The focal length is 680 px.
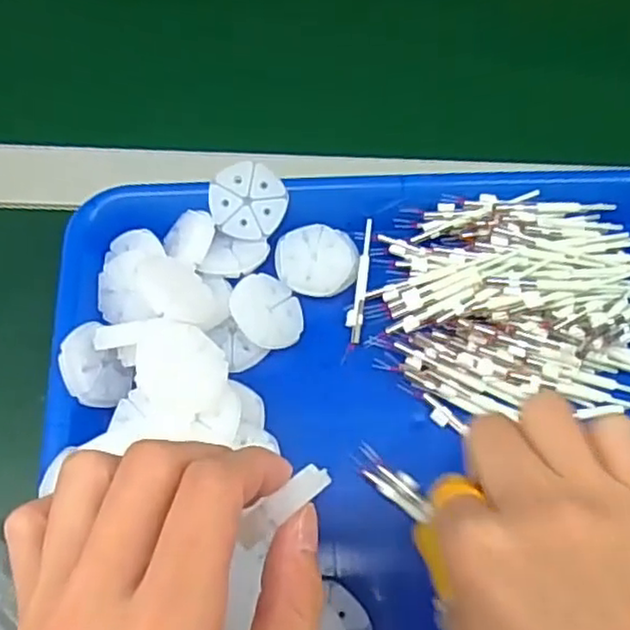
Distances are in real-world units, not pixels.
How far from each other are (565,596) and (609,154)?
54.4cm

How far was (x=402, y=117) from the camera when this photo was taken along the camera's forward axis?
0.743m

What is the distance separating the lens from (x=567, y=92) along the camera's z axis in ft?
2.172

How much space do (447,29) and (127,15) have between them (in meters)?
0.326

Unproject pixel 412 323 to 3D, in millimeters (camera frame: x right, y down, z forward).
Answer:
(48, 4, 334)

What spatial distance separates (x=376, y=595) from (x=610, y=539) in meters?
0.112

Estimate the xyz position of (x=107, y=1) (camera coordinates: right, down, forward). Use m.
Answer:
(-0.204, -0.307, 0.663)

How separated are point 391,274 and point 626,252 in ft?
0.409

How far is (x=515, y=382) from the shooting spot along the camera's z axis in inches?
12.64

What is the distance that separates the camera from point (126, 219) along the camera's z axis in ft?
1.121

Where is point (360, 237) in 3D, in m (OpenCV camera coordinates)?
(0.024, -0.041, 0.357)

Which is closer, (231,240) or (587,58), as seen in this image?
(231,240)

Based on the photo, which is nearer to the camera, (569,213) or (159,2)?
(569,213)

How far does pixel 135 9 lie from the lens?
26.75 inches

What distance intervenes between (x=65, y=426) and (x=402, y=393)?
15.3 centimetres

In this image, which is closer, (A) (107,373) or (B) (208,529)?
(B) (208,529)

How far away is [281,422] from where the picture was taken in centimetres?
31.5

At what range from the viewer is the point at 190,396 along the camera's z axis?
28.1cm

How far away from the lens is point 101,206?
33.7cm

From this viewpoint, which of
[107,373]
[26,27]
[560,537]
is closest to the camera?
[560,537]

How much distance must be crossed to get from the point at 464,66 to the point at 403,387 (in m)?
0.496

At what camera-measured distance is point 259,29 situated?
72.8 cm

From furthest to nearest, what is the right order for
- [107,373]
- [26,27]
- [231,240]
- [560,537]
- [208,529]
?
[26,27] > [231,240] > [107,373] > [560,537] > [208,529]
